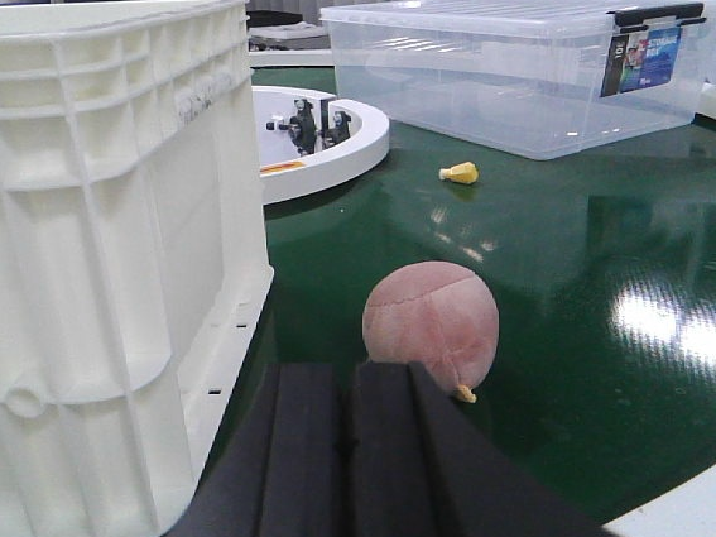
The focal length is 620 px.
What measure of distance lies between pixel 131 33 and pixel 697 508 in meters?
0.32

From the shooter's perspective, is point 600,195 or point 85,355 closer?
point 85,355

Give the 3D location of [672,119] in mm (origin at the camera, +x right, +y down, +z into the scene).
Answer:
(460, -219, 926)

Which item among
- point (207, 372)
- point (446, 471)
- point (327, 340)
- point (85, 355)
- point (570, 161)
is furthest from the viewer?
point (570, 161)

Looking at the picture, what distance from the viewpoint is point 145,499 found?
0.914ft

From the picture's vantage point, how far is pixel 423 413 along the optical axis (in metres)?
0.10

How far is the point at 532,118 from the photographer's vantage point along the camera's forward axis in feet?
2.61

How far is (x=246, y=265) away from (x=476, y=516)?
0.43 m

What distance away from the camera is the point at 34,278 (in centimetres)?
23.0

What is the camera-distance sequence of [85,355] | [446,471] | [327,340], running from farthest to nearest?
[327,340], [85,355], [446,471]

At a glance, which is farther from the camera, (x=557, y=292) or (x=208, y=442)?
(x=557, y=292)

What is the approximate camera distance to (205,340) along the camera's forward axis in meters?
0.41

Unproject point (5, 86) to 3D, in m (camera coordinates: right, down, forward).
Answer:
(-0.115, -0.060, 0.201)

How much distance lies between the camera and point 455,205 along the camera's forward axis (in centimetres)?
67.5

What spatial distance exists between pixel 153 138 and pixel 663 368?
0.33 metres

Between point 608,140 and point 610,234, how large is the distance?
32.7 cm

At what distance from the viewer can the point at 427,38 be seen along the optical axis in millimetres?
913

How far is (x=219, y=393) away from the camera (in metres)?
0.38

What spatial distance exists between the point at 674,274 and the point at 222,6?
40.1 cm

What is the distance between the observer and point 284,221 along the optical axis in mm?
651

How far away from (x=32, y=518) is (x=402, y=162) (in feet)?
2.10

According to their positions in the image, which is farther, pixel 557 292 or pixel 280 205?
pixel 280 205

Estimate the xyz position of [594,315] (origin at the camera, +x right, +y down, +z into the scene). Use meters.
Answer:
(0.171, 0.034, 0.462)
